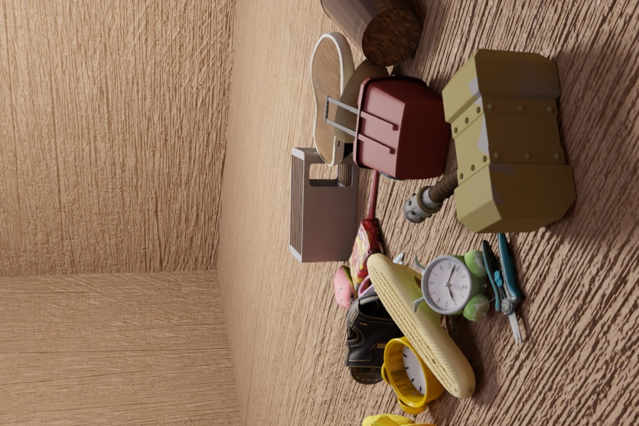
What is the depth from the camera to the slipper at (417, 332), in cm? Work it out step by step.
Opposite edges: (380, 253), (463, 398)
Actual size across the view ≈ 24.3 cm
Size in the image = √((463 - 380)² + (398 - 253)²) = 167 px
Focal length ≈ 700 px
Distance from the camera = focal length · actual size / size in the image = 700 · 24.3 / 167 = 101.9 cm
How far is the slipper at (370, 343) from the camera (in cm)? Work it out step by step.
Opposite edges: (374, 292), (371, 384)
Actual size across the view ≈ 15.8 cm
Size in the image = √((374 - 371)² + (384 - 292)²) = 92 px
Distance from the camera = focal length · actual size / size in the image = 700 · 15.8 / 92 = 120.2 cm
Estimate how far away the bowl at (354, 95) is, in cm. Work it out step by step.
Opposite edges: (380, 66), (340, 139)
Actual size across the view ≈ 14.5 cm
Size in the image = √((380 - 340)² + (139 - 66)²) = 83 px
Distance from the camera = focal length · actual size / size in the image = 700 · 14.5 / 83 = 122.3 cm
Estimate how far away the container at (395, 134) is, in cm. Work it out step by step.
Opposite edges: (326, 123), (448, 123)
Actual size across the view ≈ 18.8 cm
Size in the image = 448 - 326 = 122 px
Distance from the camera = focal length · actual size / size in the image = 700 · 18.8 / 122 = 107.9 cm
